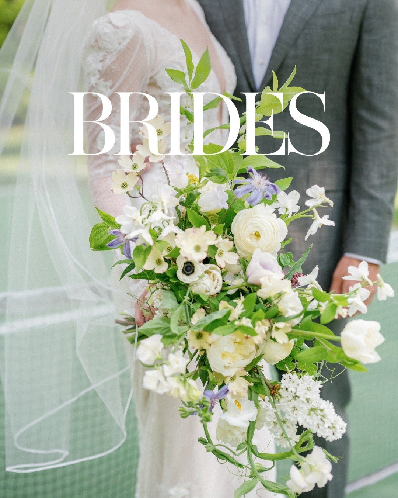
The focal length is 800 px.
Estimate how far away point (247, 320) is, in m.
0.88
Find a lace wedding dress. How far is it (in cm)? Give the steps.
Pixel: (146, 73)
Edge pixels: (128, 10), (184, 495)
Size in the image = sqrt((184 - 128)**2 + (495 - 10)**2) = 488 px
Actual size ~ 81.1 cm
Distance from the camera = focal length * actual size / size in the image = 800 * 81.1 / 488 = 133.0 cm
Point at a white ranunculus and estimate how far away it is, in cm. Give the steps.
Pixel: (258, 231)
Edge pixels: (232, 232), (287, 228)
Size in the image = sqrt((287 - 232)**2 + (232 - 228)**2) = 55 px
Actual size ~ 6.5 cm
Distance from the camera = focal length * actual size / size in the image = 800 * 6.5 / 55 = 94.5 cm
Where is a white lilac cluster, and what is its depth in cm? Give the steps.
Pixel: (303, 410)
Edge pixels: (266, 400), (345, 431)
Size in the image = sqrt((345 - 266)**2 + (431 - 400)**2) = 85 px
Actual size ~ 9.8 cm
Distance from the camera = focal length * actual size / size in the image = 800 * 9.8 / 85 = 92.2 cm
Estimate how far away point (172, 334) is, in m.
0.92
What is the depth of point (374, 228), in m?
1.51
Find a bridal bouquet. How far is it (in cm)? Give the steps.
Pixel: (236, 298)
Edge pixels: (170, 72), (302, 490)
Size in the image = sqrt((302 - 170)**2 + (490 - 72)**2) = 438 px
Actual size ~ 51.5 cm
Distance from the camera = focal length * actual size / size in the image = 800 * 51.5 / 438 = 94.1 cm
